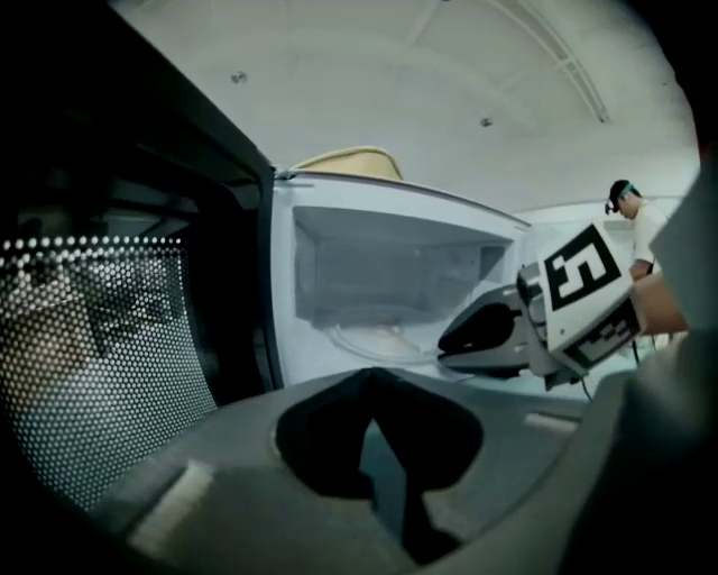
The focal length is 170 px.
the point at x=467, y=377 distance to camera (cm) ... 19.3
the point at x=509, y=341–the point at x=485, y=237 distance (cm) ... 14.9
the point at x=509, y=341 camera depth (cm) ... 12.6
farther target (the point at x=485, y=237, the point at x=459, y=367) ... point at x=485, y=237
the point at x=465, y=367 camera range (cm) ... 15.0
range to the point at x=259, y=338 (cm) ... 10.2
